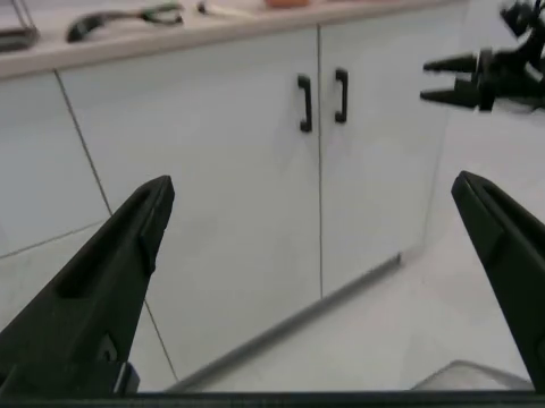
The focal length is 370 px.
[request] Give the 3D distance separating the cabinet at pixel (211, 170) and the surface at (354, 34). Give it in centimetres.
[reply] The distance is about 36 cm.
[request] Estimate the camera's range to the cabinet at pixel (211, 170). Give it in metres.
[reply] 0.63 m.
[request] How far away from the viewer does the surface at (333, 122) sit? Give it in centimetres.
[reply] 73 cm from the camera.
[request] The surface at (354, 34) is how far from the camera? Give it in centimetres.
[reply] About 68 cm from the camera.
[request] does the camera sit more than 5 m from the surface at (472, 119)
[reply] no
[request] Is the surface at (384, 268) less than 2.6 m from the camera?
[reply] yes
